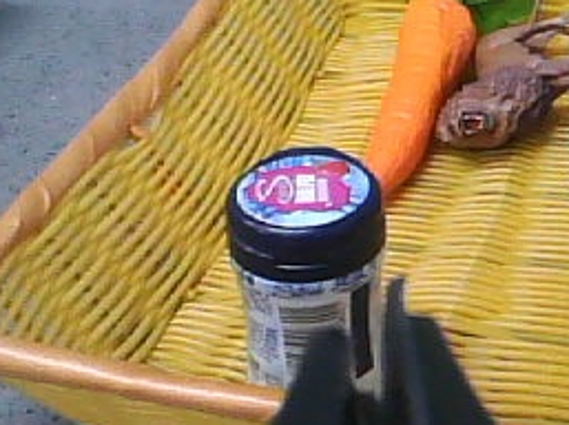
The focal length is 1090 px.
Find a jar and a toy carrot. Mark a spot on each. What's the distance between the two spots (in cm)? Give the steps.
Jar: at (306, 224), depth ≈ 31.3 cm
Toy carrot: at (463, 1), depth ≈ 56.3 cm
Difference across the image ≈ 11.3 cm
Depth difference = 56.3 − 31.3 = 25.0 cm
Straight-line distance = √(difference across the image² + depth difference²) = √(11.3² + 25.0²) = 27.4 cm
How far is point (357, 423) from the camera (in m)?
0.093
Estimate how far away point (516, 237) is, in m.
0.442
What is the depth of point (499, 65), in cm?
50.6
